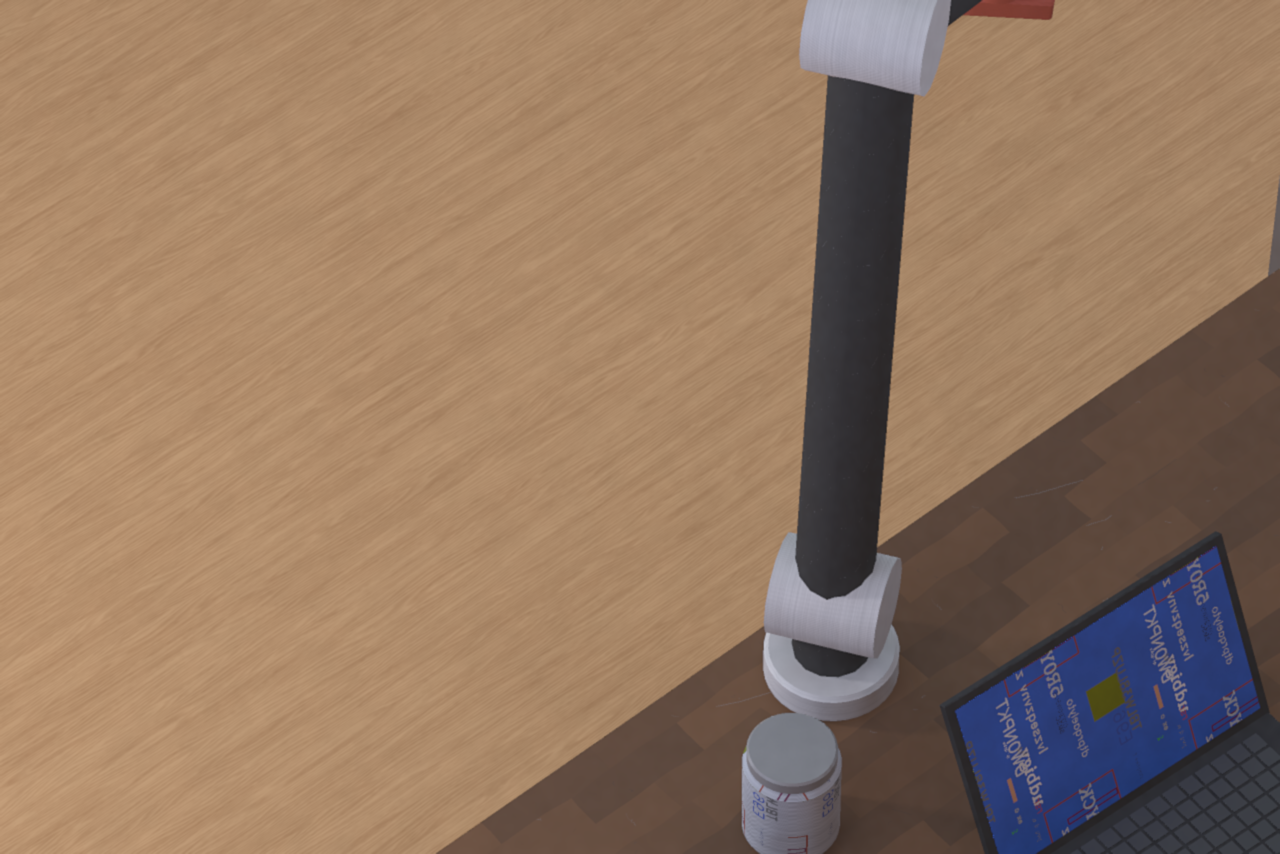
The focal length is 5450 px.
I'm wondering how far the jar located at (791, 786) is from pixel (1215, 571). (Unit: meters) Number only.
0.43

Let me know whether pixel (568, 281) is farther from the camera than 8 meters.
No.

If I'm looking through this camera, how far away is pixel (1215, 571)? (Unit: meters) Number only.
4.83

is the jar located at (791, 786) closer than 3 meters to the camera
No.

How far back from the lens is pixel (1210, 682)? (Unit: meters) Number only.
4.86

